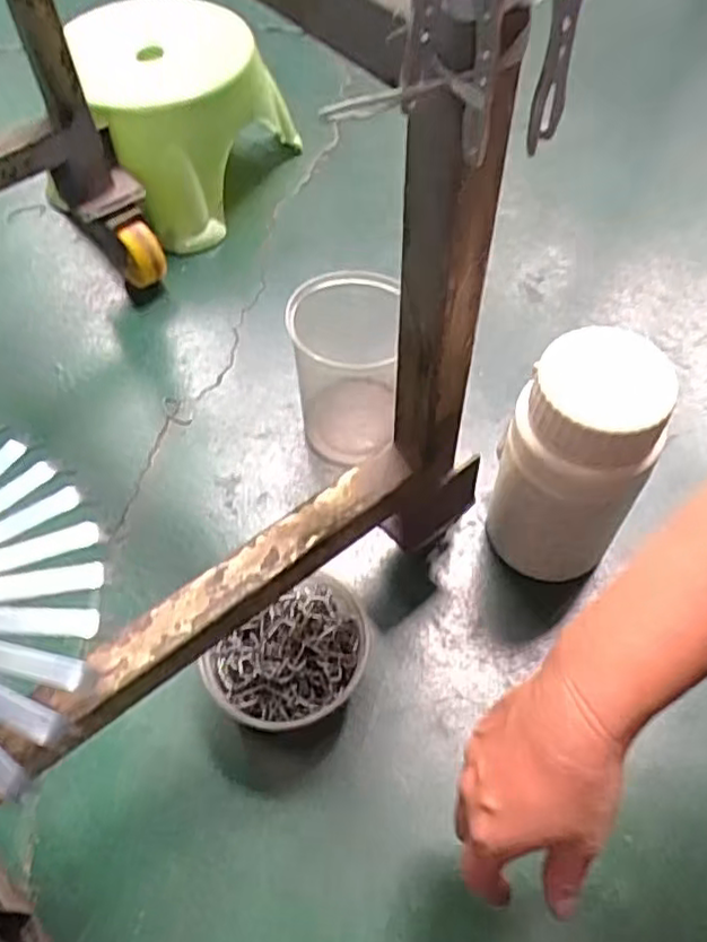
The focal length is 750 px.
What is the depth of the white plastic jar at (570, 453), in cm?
53.9
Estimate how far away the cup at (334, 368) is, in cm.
63.5
